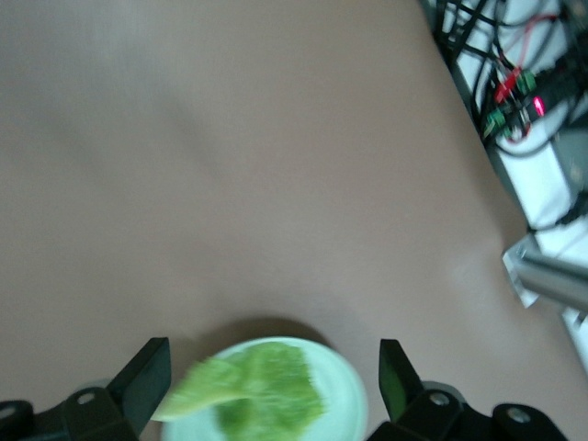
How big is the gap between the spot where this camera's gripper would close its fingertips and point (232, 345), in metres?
0.209

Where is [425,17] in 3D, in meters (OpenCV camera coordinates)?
(0.127, -0.203, 0.347)

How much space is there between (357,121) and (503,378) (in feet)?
1.211

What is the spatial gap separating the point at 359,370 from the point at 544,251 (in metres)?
0.254

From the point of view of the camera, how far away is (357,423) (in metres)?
0.373

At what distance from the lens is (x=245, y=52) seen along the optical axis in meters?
0.315

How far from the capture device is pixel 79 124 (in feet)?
0.966

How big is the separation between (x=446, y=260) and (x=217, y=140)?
277mm

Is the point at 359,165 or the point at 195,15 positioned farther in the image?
the point at 359,165

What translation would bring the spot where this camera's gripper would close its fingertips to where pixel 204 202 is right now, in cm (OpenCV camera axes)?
(-7.5, -8.2, 16.4)

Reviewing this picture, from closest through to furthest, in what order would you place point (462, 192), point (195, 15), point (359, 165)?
1. point (195, 15)
2. point (359, 165)
3. point (462, 192)

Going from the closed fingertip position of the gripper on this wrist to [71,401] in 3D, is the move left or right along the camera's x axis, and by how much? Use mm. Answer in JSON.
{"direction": "left", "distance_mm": 56}

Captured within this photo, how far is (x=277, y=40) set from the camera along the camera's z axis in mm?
319

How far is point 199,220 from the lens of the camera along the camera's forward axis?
1.082 feet

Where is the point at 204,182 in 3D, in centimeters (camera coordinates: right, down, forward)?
(-8.4, -3.8, 32.5)

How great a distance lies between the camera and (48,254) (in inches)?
11.98

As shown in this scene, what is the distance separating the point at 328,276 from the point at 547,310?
0.297 meters

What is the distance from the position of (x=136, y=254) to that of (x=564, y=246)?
477 mm

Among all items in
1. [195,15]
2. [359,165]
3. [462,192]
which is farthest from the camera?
[462,192]

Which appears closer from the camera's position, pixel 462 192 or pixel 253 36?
pixel 253 36

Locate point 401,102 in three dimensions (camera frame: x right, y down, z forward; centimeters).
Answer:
(10.5, -12.2, 35.5)

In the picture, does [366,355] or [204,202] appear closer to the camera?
[204,202]

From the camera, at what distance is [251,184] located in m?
0.335

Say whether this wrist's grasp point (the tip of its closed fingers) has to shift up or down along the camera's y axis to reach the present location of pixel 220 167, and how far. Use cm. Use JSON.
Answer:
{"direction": "up", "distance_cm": 11.4}

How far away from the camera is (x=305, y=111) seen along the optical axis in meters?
0.335

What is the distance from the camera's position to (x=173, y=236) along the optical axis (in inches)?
12.86

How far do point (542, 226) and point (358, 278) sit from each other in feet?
0.749
